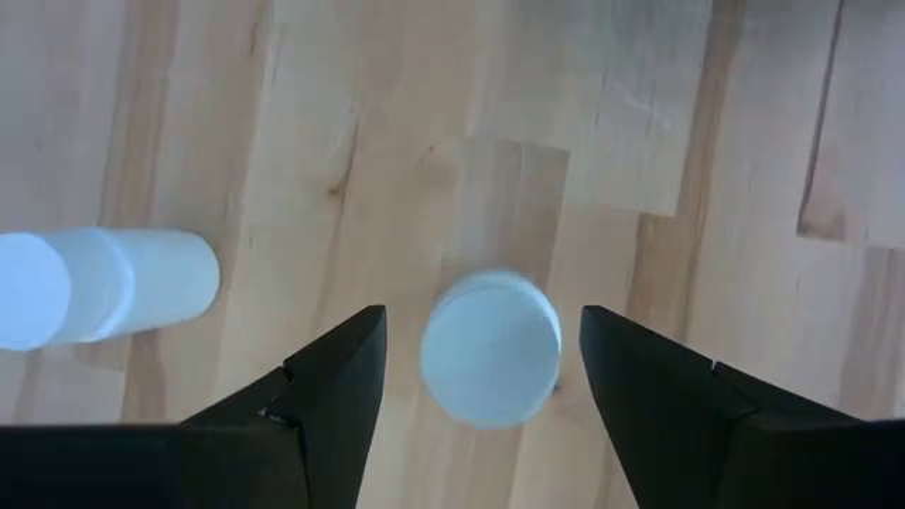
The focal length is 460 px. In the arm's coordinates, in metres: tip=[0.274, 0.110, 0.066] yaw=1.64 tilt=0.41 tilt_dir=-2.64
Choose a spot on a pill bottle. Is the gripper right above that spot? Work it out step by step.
Pill bottle: at (492, 348)
Going straight down, the gripper lands at: (497, 324)
Offset right in the picture ≈ -0.001 m
Offset up in the picture ≈ -0.006 m
Picture right, in the arm's axes = (cos(yaw), sin(yaw)) = (cos(1.64), sin(1.64)) = (-0.069, 0.998)
Picture up, in the arm's axes = (-sin(yaw), cos(yaw)) = (-0.998, -0.069)
Move = offset right × picture right + offset up × picture up = -0.001 × (-0.069, 0.998) + (-0.006) × (-0.998, -0.069) = (0.006, -0.001) m
Target = tip + move = (0.274, 0.110) + (0.006, -0.001) = (0.280, 0.109) m
Length of the move = √(0.006² + (-0.001)²) = 0.006 m
Lined up (within 0.02 m)? 0.006 < 0.02, so yes
